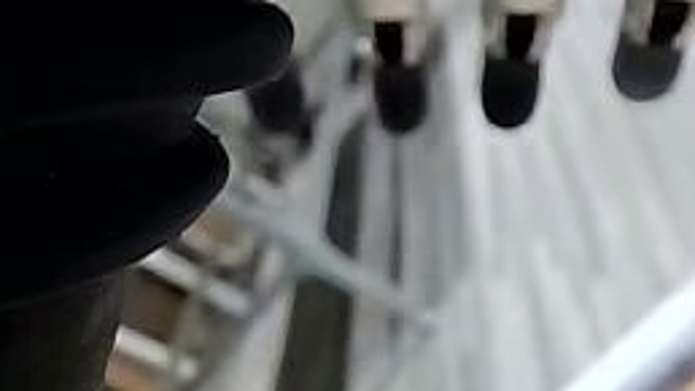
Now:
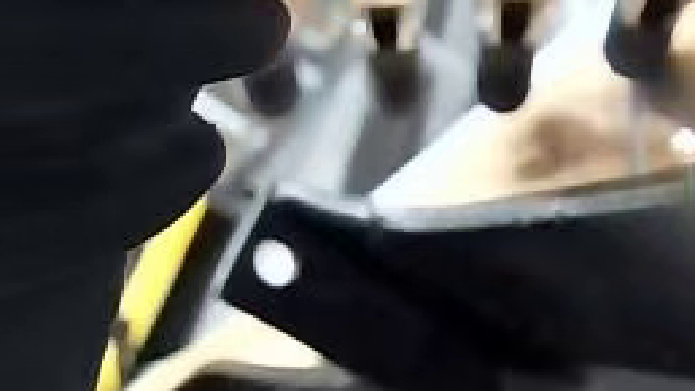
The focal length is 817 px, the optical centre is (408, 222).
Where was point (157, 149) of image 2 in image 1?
on the gripper
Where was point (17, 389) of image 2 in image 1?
on the gripper
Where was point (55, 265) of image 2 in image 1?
on the gripper
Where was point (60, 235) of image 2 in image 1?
on the gripper
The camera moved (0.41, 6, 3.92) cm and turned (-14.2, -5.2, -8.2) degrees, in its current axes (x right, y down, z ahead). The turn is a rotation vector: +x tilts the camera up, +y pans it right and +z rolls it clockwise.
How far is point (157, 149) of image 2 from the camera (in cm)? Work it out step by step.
Match in image 1: it moves with the camera, so can't triangulate
Depth ≈ 6.4 cm
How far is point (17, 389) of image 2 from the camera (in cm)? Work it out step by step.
Match in image 1: it moves with the camera, so can't triangulate
Depth ≈ 6.6 cm
